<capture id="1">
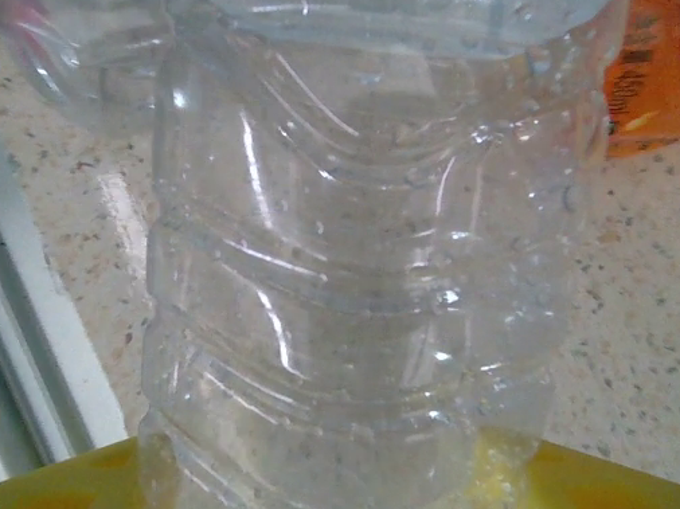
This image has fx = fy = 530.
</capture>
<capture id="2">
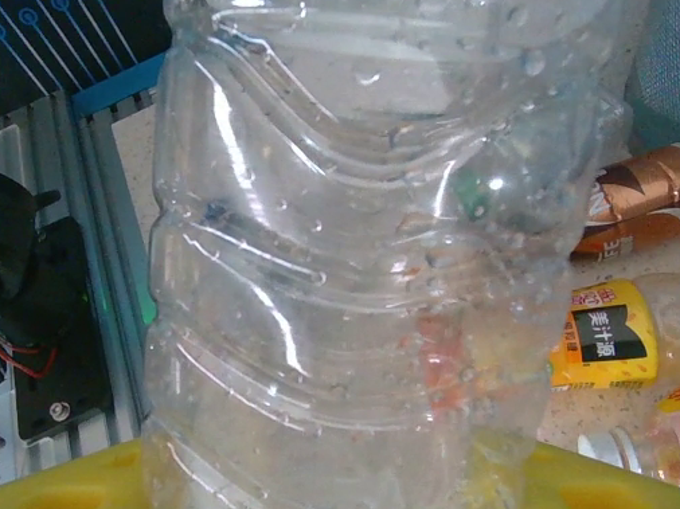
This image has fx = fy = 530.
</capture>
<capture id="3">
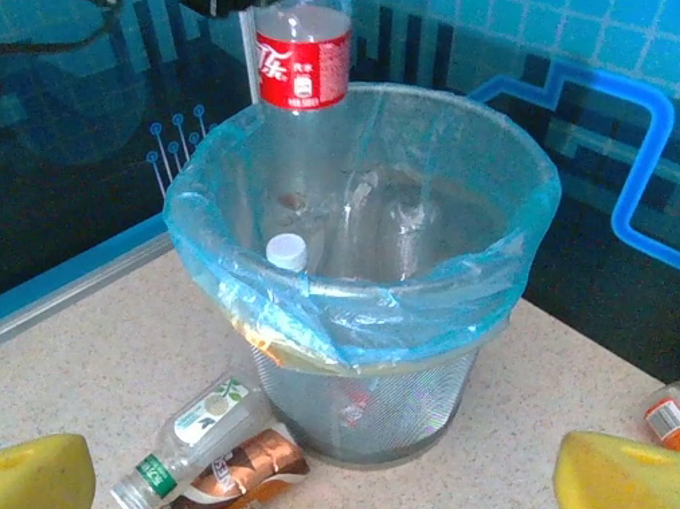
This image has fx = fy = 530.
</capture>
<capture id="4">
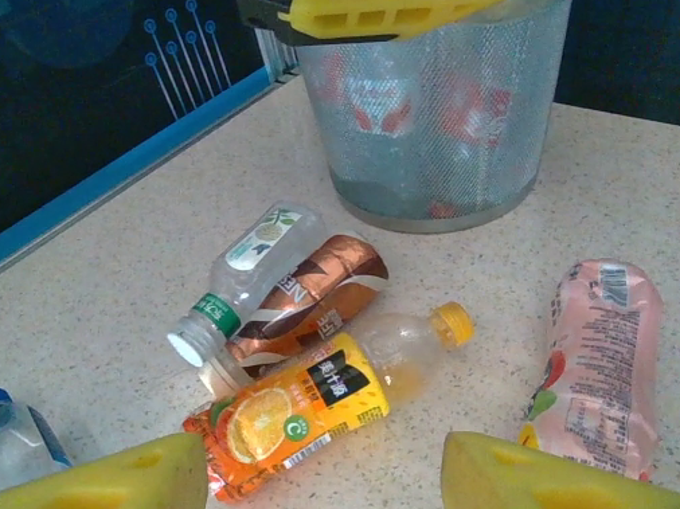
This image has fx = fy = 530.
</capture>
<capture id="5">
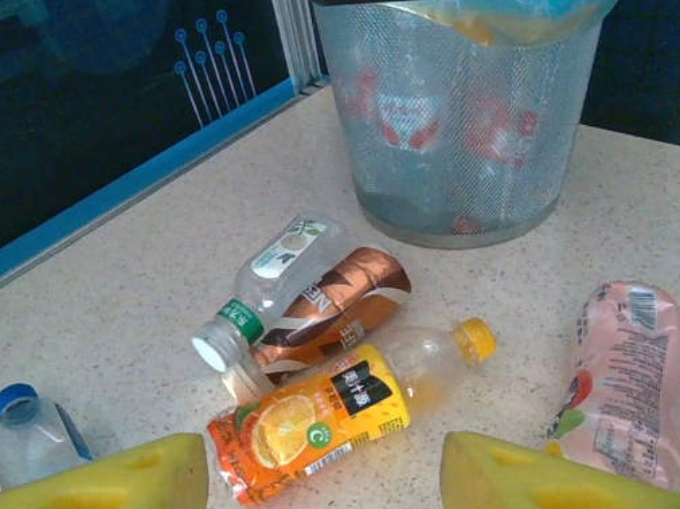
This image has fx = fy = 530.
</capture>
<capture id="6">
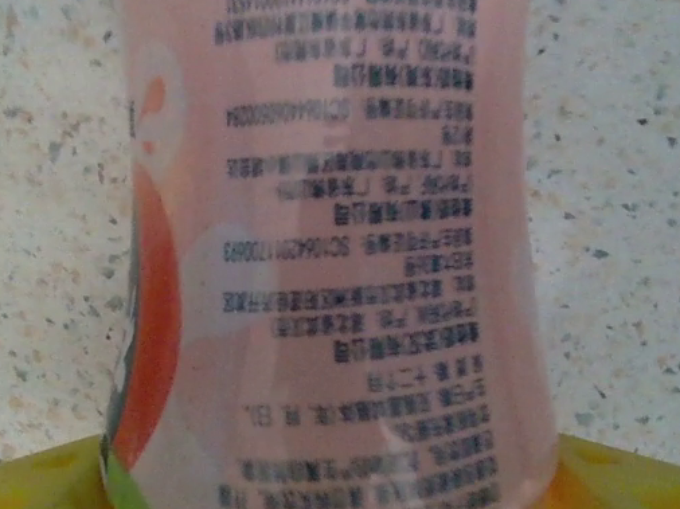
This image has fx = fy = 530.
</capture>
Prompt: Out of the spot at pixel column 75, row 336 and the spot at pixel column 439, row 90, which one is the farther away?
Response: spot at pixel column 75, row 336

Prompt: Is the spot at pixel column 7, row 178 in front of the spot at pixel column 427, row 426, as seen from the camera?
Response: no

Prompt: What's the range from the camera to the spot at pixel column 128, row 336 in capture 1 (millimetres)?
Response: 163

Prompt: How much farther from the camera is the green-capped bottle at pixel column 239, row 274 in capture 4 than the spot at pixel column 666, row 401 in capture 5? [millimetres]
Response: 117

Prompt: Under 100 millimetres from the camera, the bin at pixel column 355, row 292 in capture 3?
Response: no

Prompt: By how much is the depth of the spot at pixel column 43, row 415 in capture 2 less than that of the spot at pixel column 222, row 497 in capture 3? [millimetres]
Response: 78

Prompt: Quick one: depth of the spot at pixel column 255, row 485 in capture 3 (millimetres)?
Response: 451

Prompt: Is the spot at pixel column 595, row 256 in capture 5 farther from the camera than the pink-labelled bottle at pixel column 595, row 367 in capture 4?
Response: yes

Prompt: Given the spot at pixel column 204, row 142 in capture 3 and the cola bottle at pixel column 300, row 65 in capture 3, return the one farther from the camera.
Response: spot at pixel column 204, row 142 in capture 3

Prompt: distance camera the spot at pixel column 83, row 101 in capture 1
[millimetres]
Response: 129

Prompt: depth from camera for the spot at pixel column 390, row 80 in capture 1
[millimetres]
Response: 157

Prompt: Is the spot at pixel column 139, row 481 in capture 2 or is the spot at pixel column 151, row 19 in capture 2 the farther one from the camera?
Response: spot at pixel column 151, row 19 in capture 2

